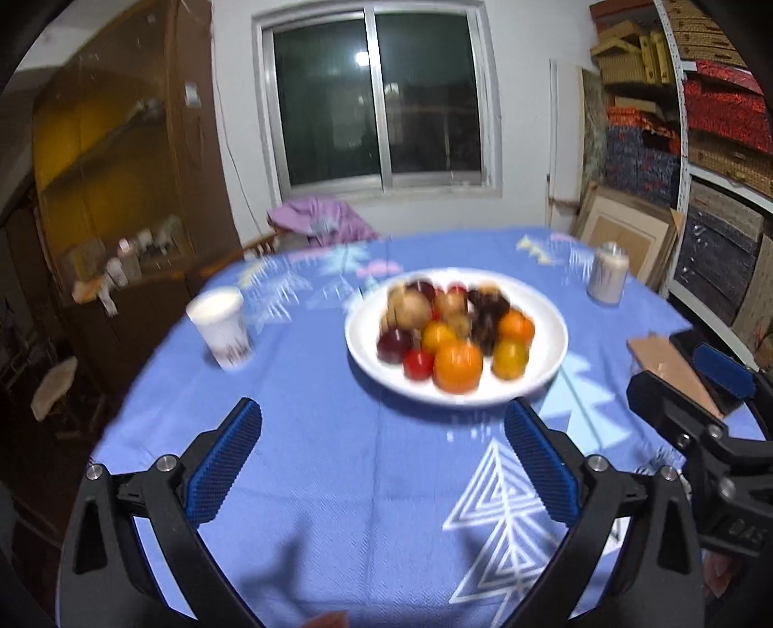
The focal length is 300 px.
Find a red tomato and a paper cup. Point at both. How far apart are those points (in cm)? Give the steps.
Red tomato: at (419, 363), depth ≈ 28.5 cm
Paper cup: at (222, 329), depth ≈ 31.2 cm
Gap in the image plane ≈ 22.3 cm
Depth gap = 31.2 − 28.5 = 2.7 cm
Distance = √(gap in the image plane² + depth gap²) = √(22.3² + 2.7²) = 22.5 cm
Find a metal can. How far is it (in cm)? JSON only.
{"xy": [607, 272], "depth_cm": 36.0}
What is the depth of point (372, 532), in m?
0.176
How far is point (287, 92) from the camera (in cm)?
116.2
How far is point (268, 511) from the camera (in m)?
0.189
